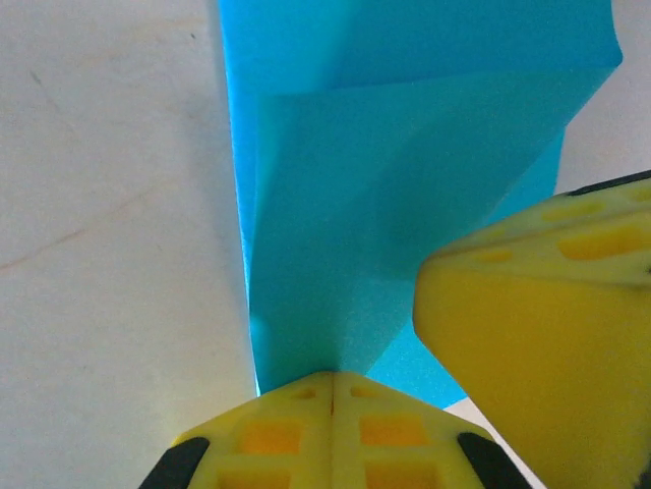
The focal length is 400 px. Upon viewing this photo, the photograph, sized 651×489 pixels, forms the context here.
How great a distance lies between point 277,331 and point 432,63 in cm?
5.7

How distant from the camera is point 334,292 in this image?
0.08 metres

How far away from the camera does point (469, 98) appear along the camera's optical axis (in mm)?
76

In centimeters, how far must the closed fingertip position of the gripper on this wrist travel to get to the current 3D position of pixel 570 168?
9.6

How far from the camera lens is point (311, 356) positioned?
3.30 inches

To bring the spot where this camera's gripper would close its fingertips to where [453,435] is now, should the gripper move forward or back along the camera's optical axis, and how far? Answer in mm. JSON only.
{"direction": "back", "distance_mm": 31}

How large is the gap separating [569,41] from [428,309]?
0.07 meters

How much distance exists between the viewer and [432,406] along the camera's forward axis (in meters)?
0.07

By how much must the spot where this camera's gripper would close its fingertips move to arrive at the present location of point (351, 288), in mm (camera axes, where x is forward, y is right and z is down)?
(-12, 4, -26)

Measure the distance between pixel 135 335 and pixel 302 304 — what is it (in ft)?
0.10

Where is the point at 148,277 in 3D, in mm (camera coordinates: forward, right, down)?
(64, -29, 5)

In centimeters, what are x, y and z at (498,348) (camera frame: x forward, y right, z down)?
(5.9, 2.6, 1.6)

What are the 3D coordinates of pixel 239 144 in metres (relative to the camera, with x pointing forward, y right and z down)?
(0.063, -0.014, -0.016)

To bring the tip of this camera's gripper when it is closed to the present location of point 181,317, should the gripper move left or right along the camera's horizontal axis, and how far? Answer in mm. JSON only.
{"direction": "left", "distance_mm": 27}

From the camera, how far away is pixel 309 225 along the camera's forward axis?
0.231 ft

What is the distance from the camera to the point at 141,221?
0.199 ft

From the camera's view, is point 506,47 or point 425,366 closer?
point 506,47

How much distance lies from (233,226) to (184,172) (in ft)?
0.04

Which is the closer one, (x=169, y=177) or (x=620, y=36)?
(x=169, y=177)

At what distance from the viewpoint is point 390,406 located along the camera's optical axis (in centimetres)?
7.2

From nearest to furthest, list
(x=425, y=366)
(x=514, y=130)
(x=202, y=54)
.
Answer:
(x=202, y=54) < (x=514, y=130) < (x=425, y=366)

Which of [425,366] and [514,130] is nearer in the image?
[514,130]

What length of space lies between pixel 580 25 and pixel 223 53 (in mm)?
79

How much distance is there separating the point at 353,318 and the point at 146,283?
4.1cm

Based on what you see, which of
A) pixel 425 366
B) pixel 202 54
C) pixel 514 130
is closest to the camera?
pixel 202 54

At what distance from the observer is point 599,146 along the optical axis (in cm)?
12.5

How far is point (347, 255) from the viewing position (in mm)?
77
